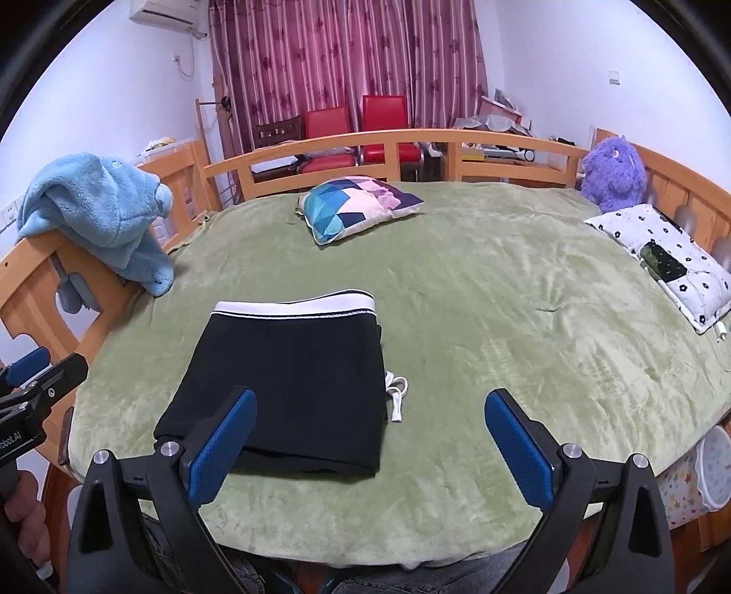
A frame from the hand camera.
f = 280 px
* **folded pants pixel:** (293, 384)
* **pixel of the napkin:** Can't see any napkin
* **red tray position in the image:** Not visible
